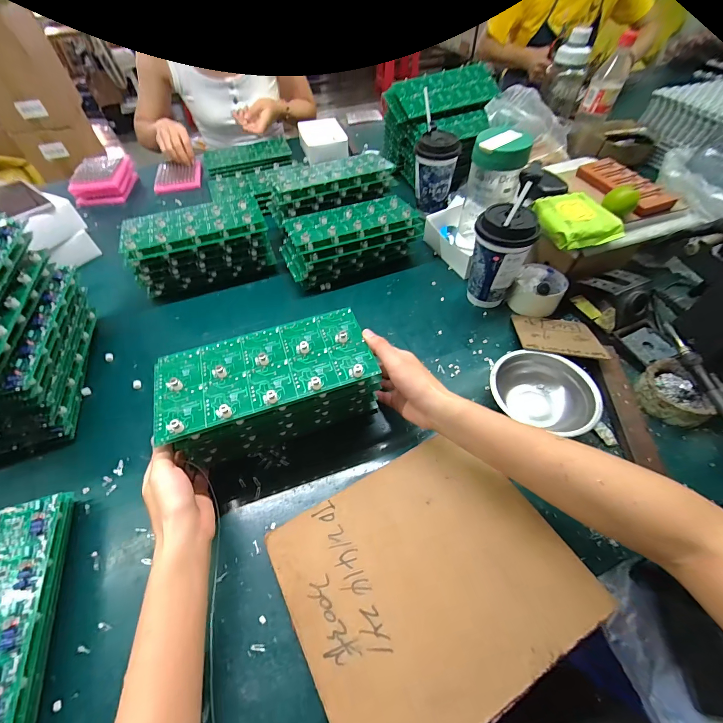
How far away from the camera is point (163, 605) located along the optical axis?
0.850 feet

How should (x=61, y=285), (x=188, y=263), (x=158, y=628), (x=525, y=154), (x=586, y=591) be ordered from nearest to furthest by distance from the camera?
(x=158, y=628)
(x=586, y=591)
(x=61, y=285)
(x=525, y=154)
(x=188, y=263)

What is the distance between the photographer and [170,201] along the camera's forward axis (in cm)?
88.0

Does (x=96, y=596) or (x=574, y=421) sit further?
(x=574, y=421)

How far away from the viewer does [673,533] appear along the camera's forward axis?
0.244 m

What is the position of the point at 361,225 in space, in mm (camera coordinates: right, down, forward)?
(0, -238, 585)

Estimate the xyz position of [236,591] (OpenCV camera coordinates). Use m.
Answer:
(-0.125, 0.231, 0.333)

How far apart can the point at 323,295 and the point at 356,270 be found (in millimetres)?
82

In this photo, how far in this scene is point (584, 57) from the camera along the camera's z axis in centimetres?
80.3

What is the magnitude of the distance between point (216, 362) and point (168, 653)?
0.248m

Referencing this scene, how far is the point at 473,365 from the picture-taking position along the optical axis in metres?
0.503

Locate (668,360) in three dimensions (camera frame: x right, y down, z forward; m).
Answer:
(0.418, -0.001, 0.453)

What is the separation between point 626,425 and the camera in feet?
1.362

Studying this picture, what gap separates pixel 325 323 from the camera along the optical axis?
0.401 meters

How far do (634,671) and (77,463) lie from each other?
91.2 cm

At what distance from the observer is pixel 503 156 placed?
0.508m

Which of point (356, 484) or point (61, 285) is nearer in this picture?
point (356, 484)

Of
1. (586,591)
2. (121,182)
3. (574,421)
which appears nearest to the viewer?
(586,591)

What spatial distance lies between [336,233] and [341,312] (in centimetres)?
22.0

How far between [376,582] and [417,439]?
0.550ft

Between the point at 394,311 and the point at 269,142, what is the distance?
77.4cm

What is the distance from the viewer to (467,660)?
0.283 m
